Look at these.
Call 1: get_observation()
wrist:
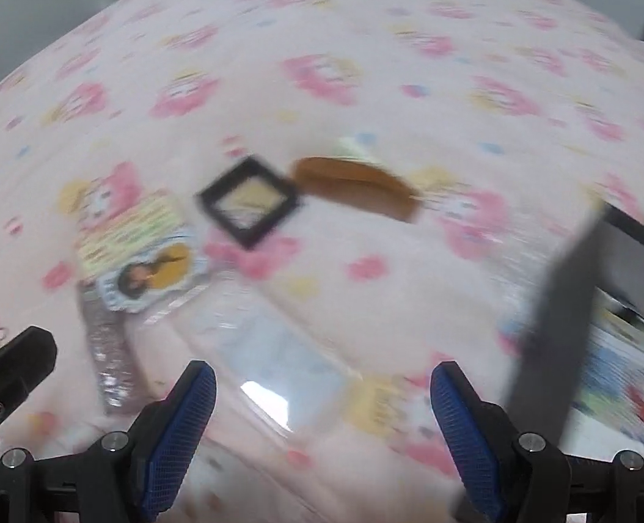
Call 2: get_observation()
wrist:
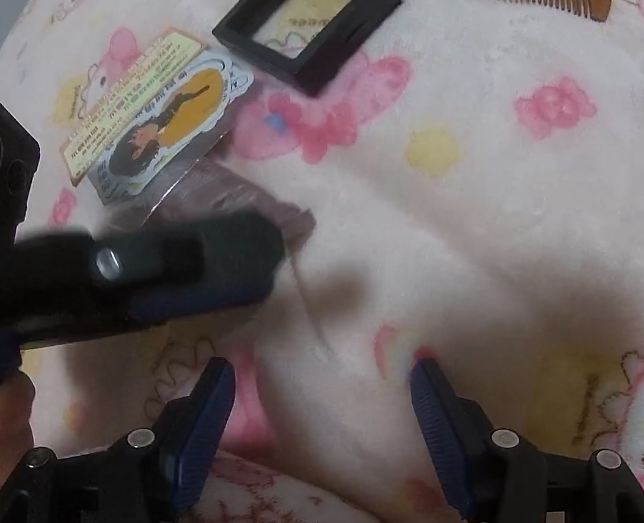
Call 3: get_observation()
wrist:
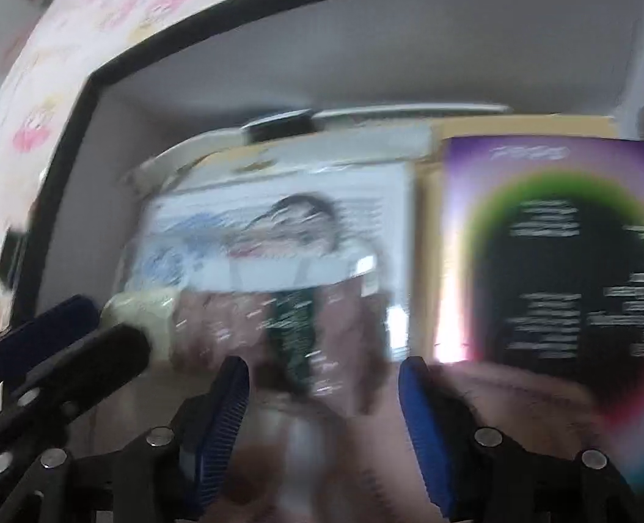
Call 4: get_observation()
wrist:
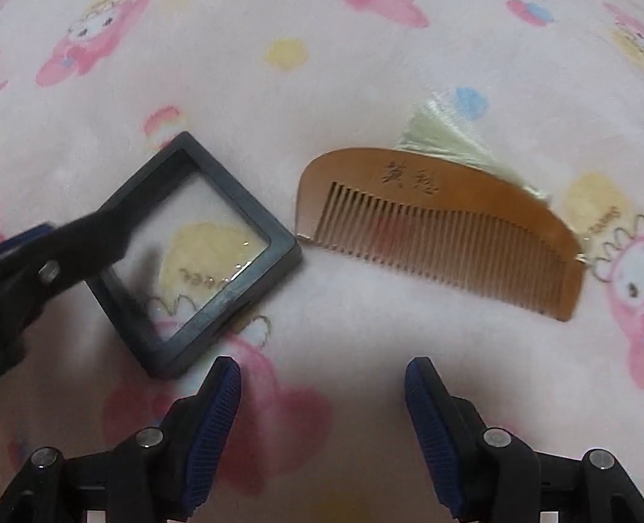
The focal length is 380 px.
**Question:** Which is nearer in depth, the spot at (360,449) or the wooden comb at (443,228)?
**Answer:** The spot at (360,449) is nearer the lens.

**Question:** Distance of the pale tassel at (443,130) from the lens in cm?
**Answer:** The depth is 14.0 cm.

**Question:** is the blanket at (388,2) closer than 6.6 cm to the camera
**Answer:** No

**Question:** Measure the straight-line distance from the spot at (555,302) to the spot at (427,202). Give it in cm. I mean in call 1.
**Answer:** About 14.8 cm, straight-line.

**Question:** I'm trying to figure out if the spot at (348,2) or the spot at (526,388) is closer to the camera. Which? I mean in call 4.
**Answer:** It looks like the spot at (526,388) is nearer.

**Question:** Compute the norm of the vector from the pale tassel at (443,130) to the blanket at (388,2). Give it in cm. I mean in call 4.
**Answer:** Estimated: 7.7 cm.

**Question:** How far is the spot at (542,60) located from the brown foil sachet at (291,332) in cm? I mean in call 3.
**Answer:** Best guess: 16.2 cm.

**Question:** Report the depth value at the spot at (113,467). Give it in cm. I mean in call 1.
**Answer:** It's roughly 6.2 cm from the lens.

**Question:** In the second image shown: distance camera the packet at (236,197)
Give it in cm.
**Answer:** It's 14.4 cm away.

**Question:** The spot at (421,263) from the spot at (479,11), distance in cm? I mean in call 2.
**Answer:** 11.3 cm

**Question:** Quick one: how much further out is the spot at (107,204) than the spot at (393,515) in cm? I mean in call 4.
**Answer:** Depth difference is 2.8 cm.

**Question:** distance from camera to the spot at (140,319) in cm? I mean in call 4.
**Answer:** The spot at (140,319) sits about 12.3 cm away.

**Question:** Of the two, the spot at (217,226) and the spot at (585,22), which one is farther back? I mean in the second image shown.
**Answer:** The spot at (585,22), it's more distant.

